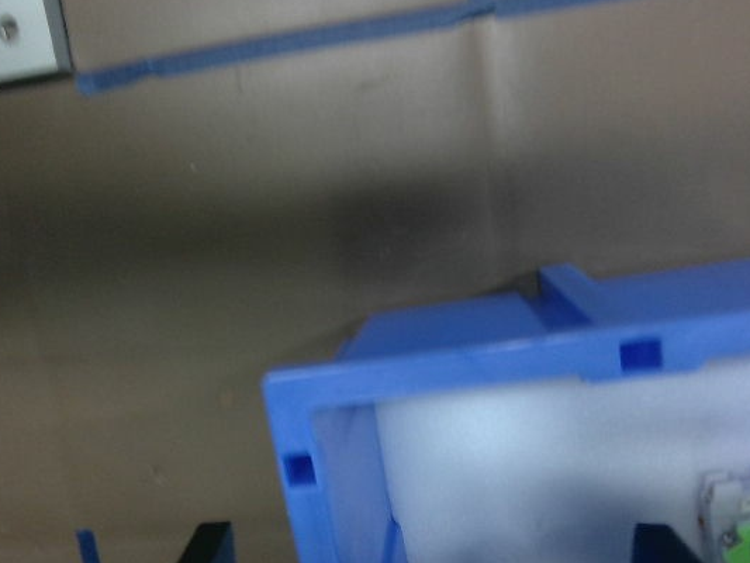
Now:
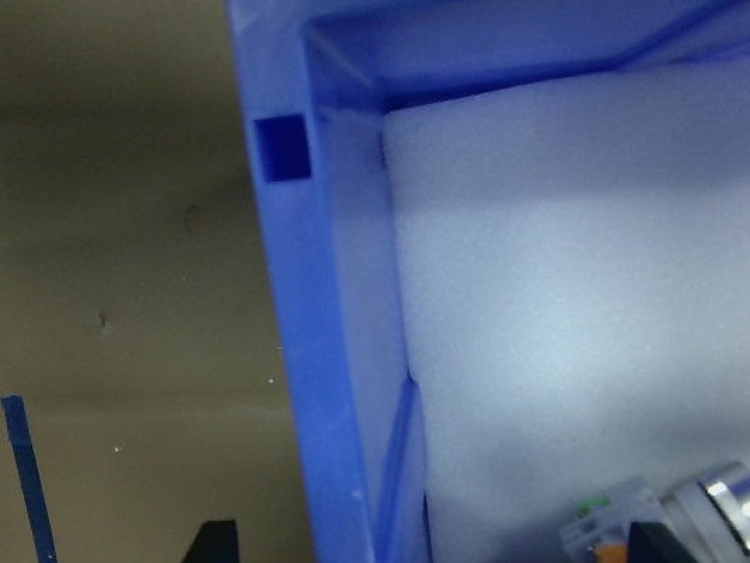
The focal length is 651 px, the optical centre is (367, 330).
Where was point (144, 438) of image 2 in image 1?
hidden
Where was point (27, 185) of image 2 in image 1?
[95, 374]
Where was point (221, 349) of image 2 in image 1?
[248, 492]
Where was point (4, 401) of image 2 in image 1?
[79, 535]
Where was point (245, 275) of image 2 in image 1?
[265, 436]
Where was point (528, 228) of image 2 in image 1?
[474, 411]
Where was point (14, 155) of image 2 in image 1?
[85, 353]
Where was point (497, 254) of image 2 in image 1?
[452, 429]
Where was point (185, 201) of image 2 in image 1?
[217, 384]
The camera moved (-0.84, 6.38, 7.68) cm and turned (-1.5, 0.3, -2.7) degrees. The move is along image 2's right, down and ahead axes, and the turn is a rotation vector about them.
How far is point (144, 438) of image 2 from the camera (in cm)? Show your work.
Match in image 1: hidden, so can't triangulate
Estimated depth ≈ 27.3 cm
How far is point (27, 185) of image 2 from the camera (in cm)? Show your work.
Match in image 1: (95, 374)
Lens distortion: small
Without the rotation = (95, 374) rotated by (1.5, -0.3, 2.7) degrees = (90, 344)
Disparity in y = 344 − 185 = 159 px
Pixels from centre = 344 − 330 = 14 px
Depth = (focal length × move down − pixels from centre × move ahead) / disparity = (651 × 6.38 − 14 × 7.68) / 159 = (4153.38 − 107.52) / 159 = 4045.86 / 159 = 25.4 cm
